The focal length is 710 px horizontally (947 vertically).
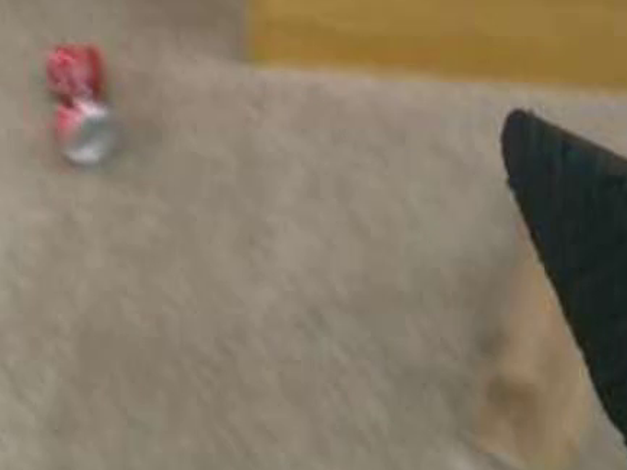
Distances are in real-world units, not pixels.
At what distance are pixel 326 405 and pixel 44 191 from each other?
0.917 ft

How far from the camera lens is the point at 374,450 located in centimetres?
49.0

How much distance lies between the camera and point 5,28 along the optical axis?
2.328 ft

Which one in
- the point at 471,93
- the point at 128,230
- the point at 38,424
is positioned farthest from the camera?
the point at 471,93

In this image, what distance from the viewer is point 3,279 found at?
0.531 m

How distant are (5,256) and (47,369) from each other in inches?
3.79

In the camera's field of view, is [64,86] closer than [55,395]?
No

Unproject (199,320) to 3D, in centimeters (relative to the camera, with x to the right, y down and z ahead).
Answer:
(-8.7, 4.8, 53.0)

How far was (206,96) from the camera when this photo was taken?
671 mm

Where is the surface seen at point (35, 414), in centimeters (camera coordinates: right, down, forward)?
(-19.4, 9.6, 47.4)

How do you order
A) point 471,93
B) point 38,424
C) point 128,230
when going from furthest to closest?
point 471,93 > point 128,230 > point 38,424

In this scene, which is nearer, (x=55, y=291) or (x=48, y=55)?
(x=55, y=291)

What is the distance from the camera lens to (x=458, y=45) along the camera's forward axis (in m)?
0.674

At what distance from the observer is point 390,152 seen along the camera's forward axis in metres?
0.645

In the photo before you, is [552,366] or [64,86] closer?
[552,366]

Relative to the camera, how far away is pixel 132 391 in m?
0.492

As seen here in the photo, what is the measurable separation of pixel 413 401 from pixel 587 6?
318 mm

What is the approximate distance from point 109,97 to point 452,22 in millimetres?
324

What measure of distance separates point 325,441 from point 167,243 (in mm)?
175

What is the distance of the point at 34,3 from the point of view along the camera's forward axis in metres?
0.736

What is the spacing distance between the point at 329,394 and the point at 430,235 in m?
0.145

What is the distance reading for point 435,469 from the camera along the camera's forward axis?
0.488 metres

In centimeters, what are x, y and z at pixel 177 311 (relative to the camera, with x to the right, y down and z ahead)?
(-10.5, 4.4, 53.3)
